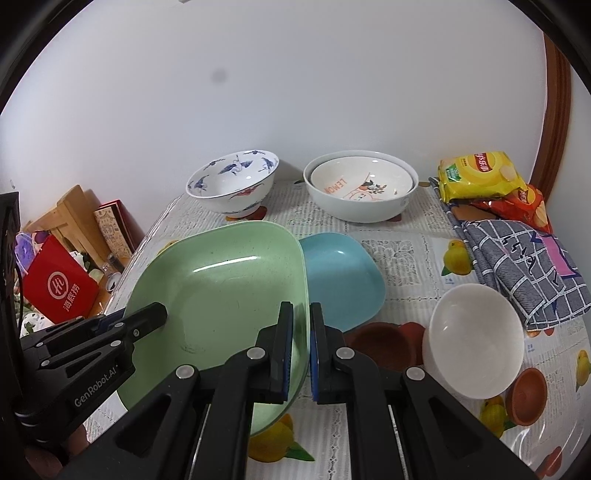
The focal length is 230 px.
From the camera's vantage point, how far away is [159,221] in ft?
1.490

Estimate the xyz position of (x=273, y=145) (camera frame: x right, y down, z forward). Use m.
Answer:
(-0.057, -0.225, 0.444)

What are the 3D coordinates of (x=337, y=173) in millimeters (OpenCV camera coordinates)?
(72, -153, 425)

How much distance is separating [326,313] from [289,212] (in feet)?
0.696

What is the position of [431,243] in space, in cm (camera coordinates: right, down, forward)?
(20.0, -1.3, 30.7)

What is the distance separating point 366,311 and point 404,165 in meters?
0.286

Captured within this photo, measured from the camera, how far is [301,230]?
0.370 metres

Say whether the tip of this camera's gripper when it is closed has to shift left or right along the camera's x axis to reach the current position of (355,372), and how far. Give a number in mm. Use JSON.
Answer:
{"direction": "right", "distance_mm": 17}

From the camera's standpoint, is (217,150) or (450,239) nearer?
(450,239)

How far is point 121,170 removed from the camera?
1.631ft

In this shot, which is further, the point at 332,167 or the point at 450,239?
the point at 332,167

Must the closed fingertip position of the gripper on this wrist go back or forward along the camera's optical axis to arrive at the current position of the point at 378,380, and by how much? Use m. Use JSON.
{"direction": "back", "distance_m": 0.068}

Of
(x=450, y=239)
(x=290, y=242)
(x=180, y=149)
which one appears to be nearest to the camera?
(x=290, y=242)

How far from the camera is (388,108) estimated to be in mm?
357

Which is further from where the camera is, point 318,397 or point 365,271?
point 365,271

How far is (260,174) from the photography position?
45.0 centimetres

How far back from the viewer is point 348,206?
308mm

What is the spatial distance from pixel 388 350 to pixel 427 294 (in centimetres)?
10.1

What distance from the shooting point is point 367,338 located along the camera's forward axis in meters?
0.212

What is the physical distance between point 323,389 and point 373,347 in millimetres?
172

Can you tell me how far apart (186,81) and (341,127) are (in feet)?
1.144

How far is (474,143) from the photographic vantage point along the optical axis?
13.99 inches

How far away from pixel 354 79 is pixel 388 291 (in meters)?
0.376

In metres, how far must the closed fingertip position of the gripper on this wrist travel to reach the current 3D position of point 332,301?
0.144

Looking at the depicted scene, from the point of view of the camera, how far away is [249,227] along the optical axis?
16.8cm

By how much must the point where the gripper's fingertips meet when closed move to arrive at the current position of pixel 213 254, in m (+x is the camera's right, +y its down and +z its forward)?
(-0.071, -0.035, 0.046)

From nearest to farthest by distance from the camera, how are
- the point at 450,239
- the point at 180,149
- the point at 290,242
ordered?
the point at 290,242
the point at 450,239
the point at 180,149
